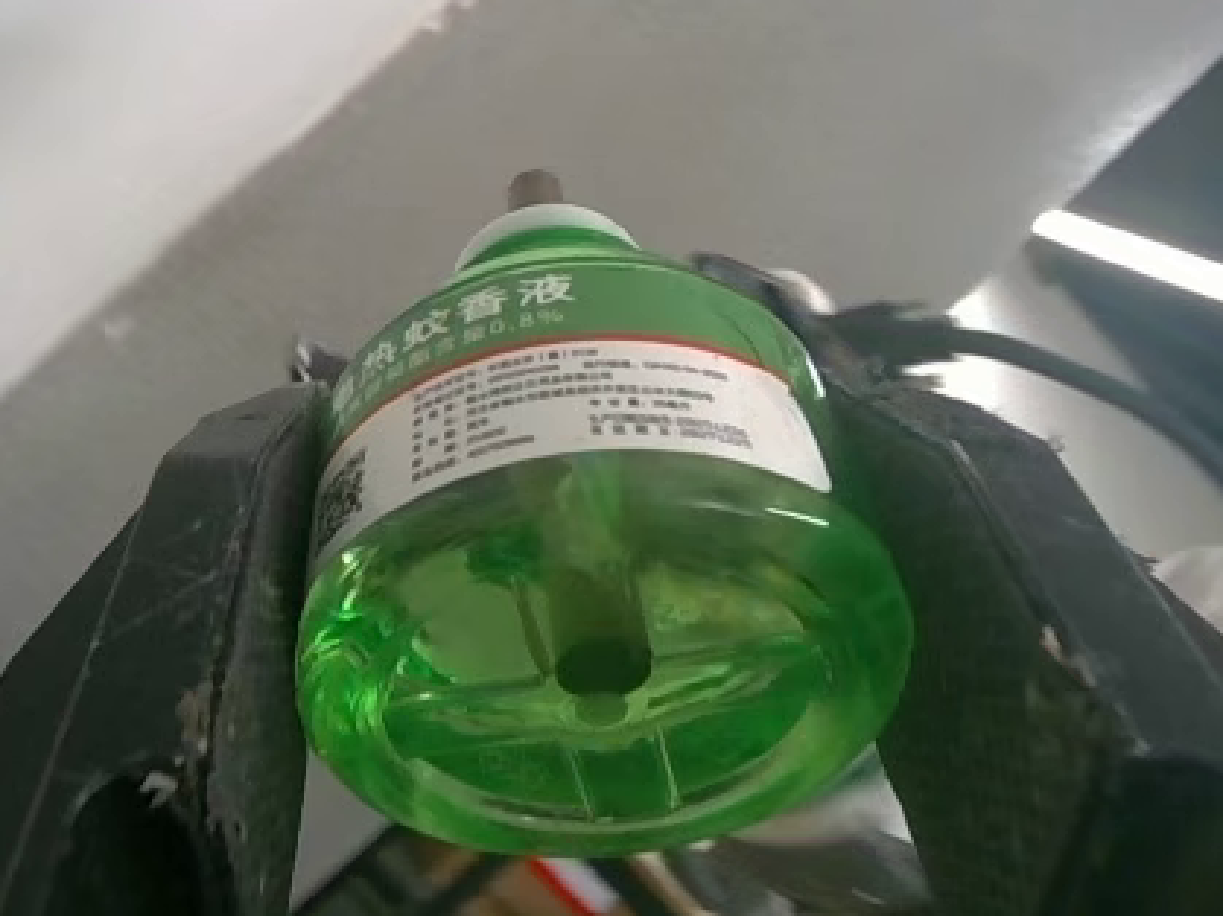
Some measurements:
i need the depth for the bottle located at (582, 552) About 2.8 in.
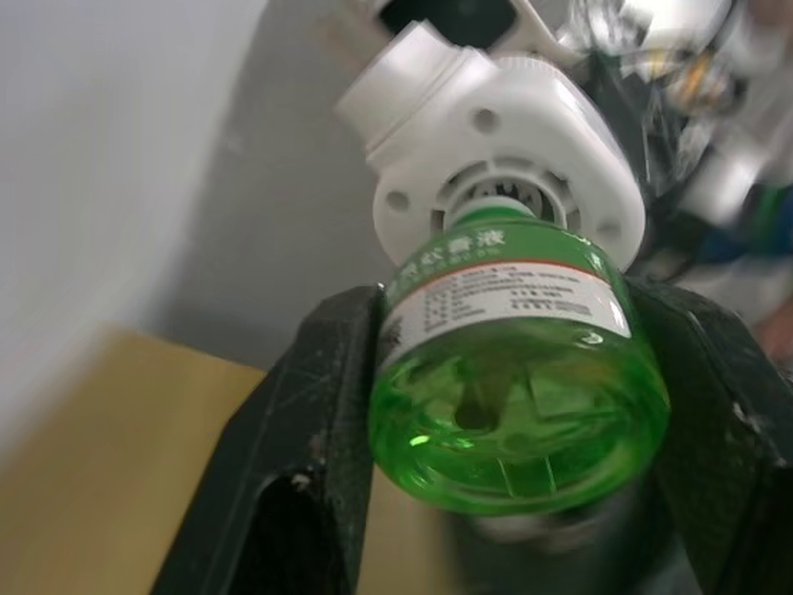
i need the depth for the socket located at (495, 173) About 4.6 in.
